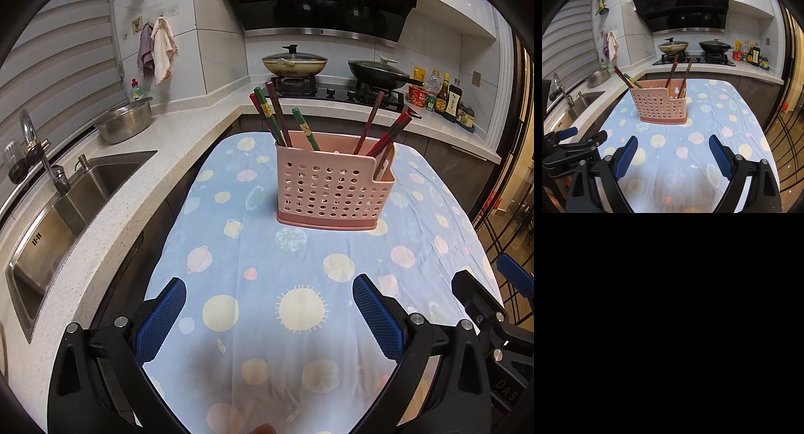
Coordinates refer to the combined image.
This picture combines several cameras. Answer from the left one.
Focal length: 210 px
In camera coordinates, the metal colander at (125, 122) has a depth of 56.2 centimetres.
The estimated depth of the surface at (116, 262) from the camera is 27.1 centimetres.
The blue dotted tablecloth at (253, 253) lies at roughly 31.6 centimetres from the camera.
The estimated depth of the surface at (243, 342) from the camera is 22.3 centimetres.
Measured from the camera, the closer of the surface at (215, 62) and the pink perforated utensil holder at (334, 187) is the pink perforated utensil holder at (334, 187).
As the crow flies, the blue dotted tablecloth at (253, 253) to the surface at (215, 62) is 85.2 centimetres.
